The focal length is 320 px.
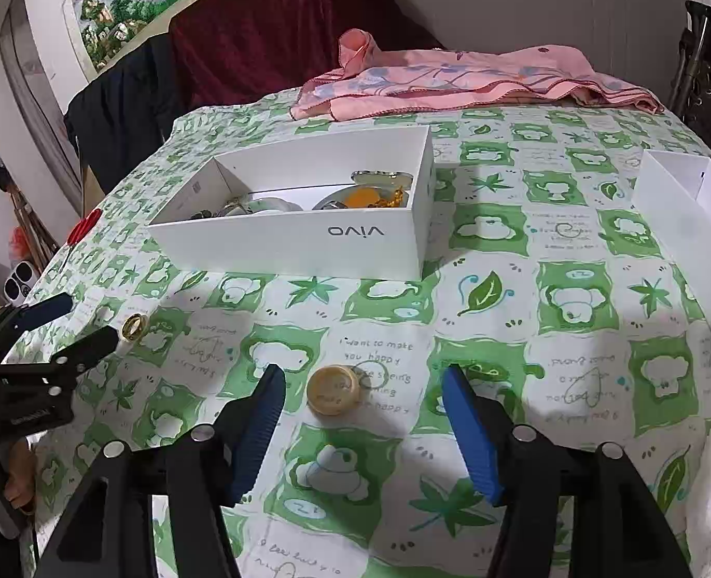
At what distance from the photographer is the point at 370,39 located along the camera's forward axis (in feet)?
1.401

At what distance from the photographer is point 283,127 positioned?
0.364m

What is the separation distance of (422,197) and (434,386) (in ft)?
0.305

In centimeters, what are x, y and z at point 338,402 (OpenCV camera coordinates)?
(-0.7, 4.6, 12.4)

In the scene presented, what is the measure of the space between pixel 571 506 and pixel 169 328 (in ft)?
0.752

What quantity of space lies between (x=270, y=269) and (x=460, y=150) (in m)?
0.178

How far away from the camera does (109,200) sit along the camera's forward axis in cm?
42.6

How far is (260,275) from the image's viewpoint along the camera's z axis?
0.191 m

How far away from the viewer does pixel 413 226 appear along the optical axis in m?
0.133

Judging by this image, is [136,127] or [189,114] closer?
[189,114]

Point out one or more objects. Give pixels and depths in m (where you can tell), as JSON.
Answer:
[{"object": "green-checked cloth", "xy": [495, 315], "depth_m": 0.134}, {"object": "pale yellow ring", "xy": [334, 389]}, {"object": "white box", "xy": [294, 243], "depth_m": 0.161}, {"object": "pink cloth", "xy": [469, 82], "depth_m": 0.307}]

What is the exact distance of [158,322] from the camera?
0.614 ft

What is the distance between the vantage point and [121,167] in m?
0.763

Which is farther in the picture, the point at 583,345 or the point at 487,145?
the point at 487,145

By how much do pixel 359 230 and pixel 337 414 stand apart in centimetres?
8.1

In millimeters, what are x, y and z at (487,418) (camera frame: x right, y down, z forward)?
(37, 36, 79)

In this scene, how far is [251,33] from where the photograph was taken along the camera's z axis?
1.454ft
